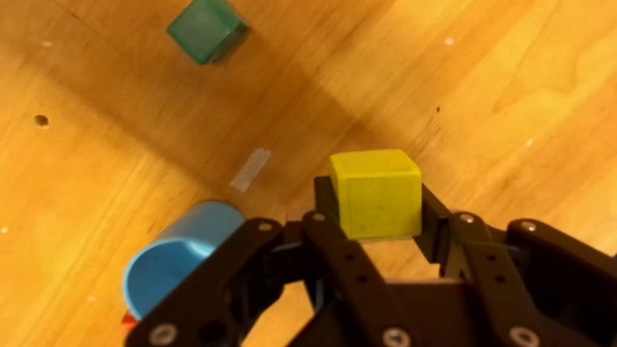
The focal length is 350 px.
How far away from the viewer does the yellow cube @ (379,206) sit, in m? The depth is 0.146 meters.
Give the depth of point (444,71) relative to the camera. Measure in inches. I'd say 9.8 inches.
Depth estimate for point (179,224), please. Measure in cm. Depth: 22.5 centimeters.
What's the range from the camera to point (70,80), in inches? Its depth is about 9.6 inches.
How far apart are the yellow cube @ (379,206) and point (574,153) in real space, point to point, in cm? I get 21.5 centimeters.
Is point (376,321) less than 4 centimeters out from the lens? No
